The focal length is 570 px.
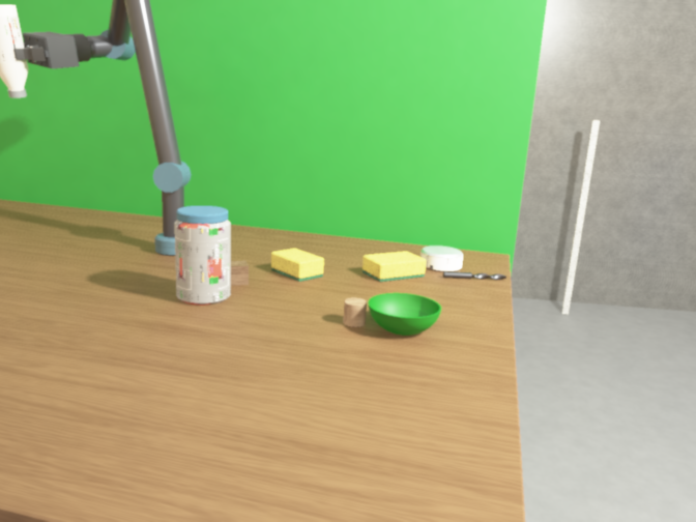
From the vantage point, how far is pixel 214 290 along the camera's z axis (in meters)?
0.889

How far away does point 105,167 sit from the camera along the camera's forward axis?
1543 mm

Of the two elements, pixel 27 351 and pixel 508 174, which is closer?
pixel 27 351

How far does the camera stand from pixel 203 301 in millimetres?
886

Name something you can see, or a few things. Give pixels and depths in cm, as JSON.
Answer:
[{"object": "block", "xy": [238, 272], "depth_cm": 99.3}, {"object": "can", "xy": [441, 258], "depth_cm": 113.5}, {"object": "sponge", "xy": [394, 266], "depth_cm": 106.4}, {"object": "jar", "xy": [202, 255], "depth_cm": 86.7}]

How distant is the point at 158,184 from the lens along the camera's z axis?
3.679 ft

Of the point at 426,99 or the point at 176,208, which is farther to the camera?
the point at 426,99

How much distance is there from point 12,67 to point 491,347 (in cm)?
99.4

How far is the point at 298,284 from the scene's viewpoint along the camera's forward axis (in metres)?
1.022

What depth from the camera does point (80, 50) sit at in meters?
1.154

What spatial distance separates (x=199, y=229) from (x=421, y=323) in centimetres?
35.5

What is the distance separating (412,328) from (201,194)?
2.902ft

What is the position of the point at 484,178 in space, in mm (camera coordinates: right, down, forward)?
(310, -187, 1304)

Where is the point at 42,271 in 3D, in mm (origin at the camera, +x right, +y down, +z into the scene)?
(-539, 19, 1015)

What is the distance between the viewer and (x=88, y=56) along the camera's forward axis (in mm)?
1174

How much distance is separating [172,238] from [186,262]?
11.97 inches

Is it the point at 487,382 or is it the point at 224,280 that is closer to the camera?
the point at 487,382

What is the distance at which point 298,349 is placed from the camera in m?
0.753
